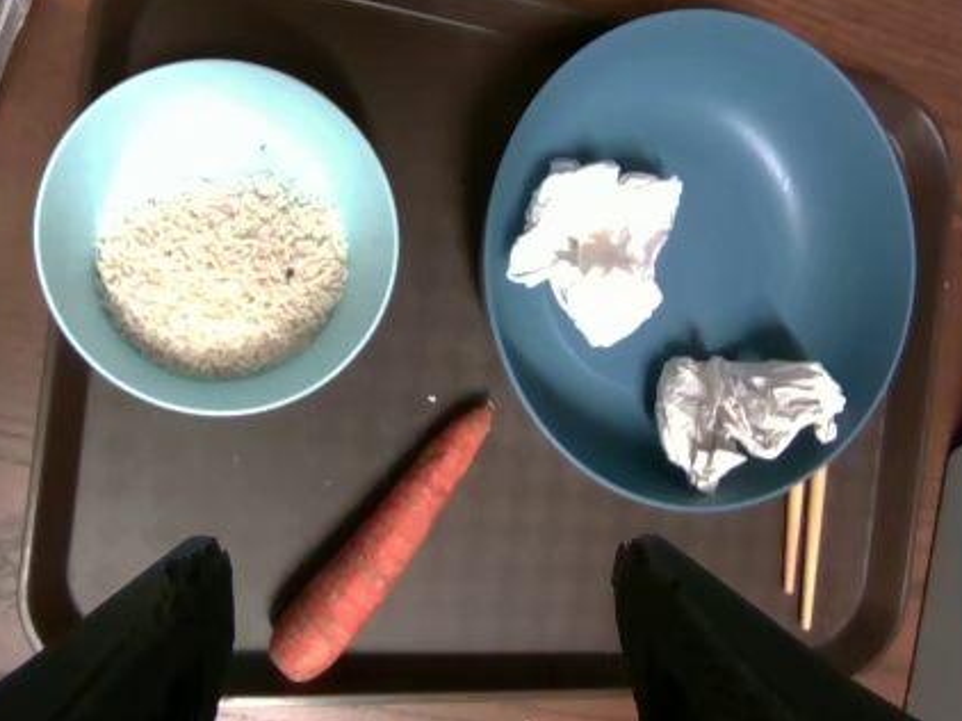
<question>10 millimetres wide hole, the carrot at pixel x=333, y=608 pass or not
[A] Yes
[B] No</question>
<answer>B</answer>
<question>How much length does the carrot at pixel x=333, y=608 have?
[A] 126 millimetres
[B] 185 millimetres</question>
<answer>A</answer>
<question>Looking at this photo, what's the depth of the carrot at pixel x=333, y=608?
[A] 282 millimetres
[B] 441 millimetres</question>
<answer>A</answer>
